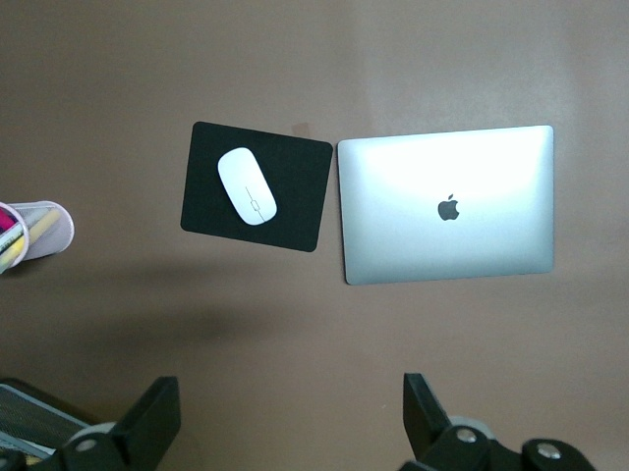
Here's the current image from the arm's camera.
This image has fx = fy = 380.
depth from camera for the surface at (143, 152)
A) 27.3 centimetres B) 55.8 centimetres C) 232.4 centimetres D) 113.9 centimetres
B
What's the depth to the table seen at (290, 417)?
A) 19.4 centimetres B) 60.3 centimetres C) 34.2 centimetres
B
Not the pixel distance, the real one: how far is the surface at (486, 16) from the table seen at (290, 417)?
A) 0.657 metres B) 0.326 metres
A
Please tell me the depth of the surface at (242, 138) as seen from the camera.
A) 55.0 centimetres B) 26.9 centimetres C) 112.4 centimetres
A
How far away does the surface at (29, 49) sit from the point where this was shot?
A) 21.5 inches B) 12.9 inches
A
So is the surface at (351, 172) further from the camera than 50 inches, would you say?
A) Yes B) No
B
